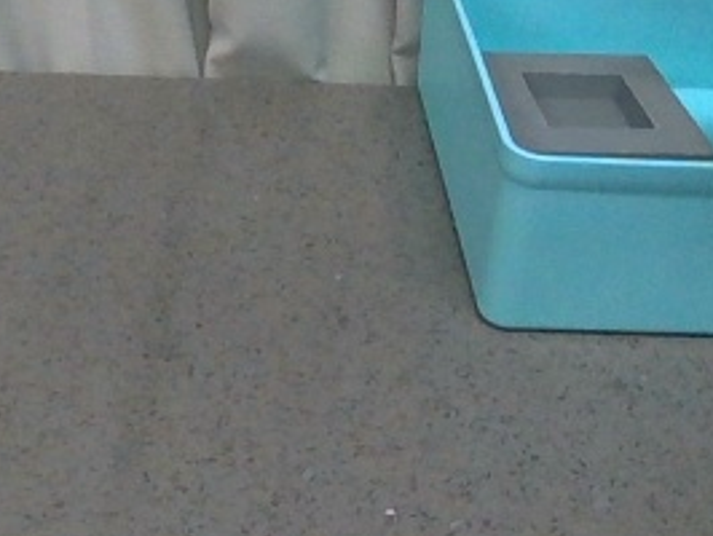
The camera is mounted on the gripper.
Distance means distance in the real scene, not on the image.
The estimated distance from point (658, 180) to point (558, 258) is 5.5 cm.
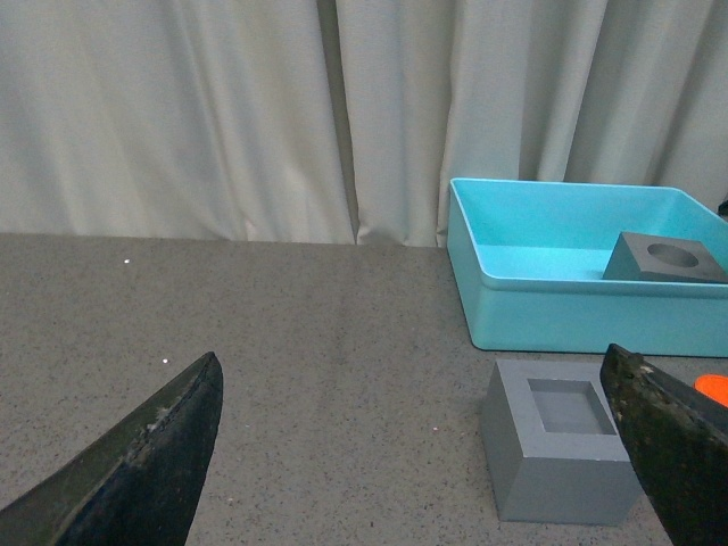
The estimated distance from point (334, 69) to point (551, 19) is 25.7 cm.
